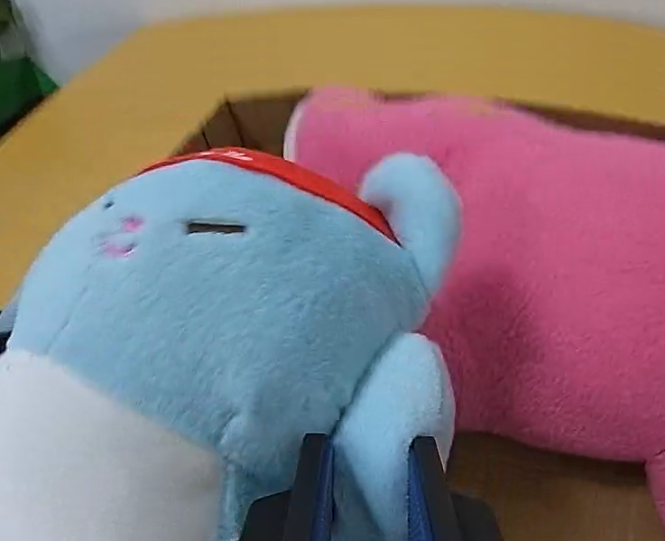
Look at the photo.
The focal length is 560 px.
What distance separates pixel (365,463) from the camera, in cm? roughly 10.6 centimeters
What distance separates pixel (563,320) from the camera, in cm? roughly 18.6 centimeters
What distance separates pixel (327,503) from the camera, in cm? roughly 9.4 centimeters
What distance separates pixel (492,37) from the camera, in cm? roughly 56.4 centimeters
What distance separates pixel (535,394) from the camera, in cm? roughly 19.0 centimeters
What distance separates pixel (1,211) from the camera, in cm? roughly 51.9 centimeters
